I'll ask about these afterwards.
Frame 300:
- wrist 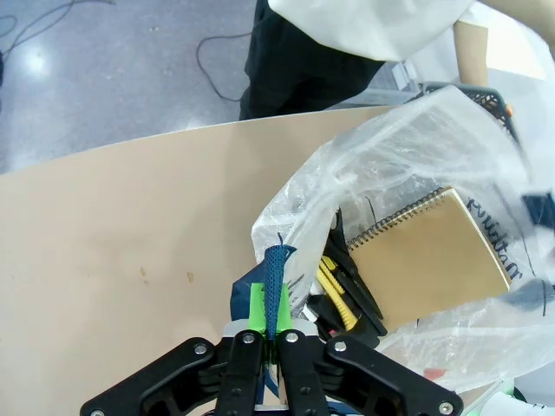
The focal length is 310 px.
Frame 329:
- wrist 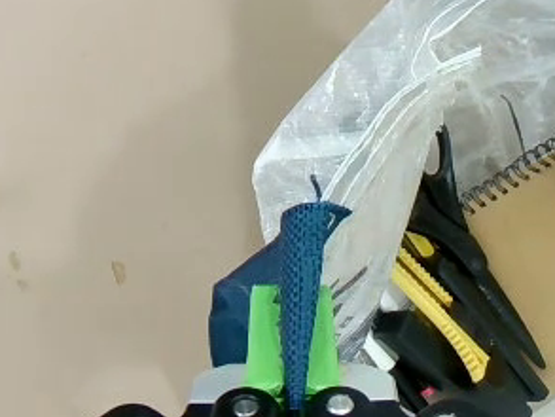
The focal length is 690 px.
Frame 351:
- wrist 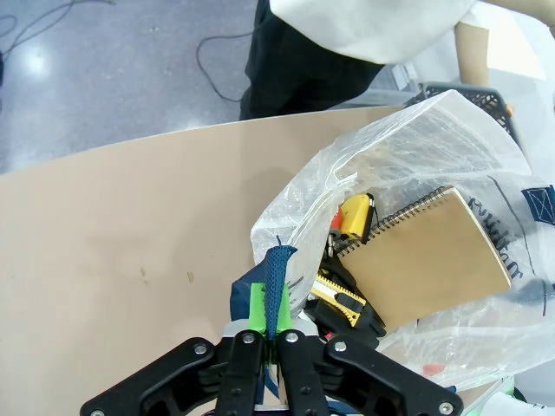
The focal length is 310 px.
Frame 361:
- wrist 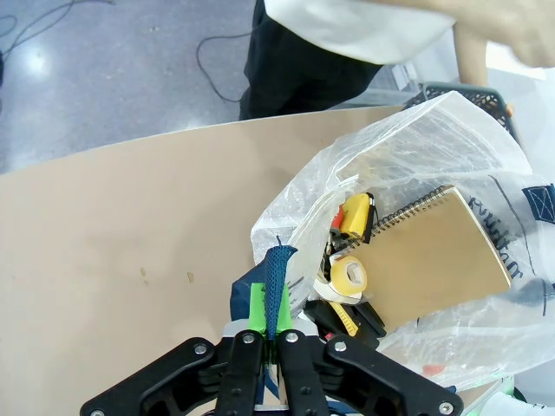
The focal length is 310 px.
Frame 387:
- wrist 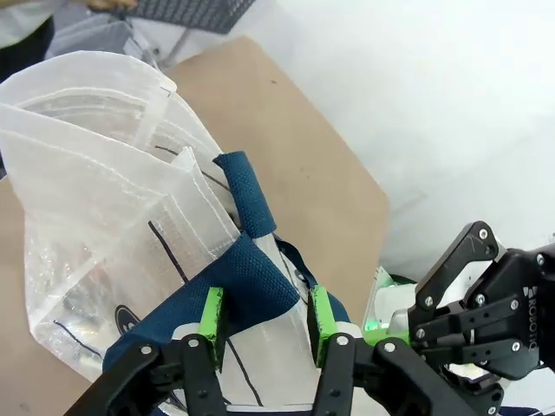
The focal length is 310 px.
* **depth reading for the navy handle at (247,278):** 14cm
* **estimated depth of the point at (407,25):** 93cm
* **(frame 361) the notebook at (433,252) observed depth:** 29cm
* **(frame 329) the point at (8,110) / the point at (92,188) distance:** 7cm
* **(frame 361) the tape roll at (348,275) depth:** 36cm
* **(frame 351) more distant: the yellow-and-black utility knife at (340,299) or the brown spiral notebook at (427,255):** The yellow-and-black utility knife
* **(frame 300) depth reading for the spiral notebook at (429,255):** 29cm
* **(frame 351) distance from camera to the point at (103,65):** 124cm
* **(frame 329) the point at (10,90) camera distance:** 37cm
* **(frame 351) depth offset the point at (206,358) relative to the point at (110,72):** -114cm
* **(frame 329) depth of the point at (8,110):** 37cm
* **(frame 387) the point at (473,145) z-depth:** 109cm
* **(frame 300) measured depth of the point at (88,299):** 33cm
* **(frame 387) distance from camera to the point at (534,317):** 13cm
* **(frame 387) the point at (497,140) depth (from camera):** 102cm
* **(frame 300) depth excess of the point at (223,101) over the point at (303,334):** 125cm
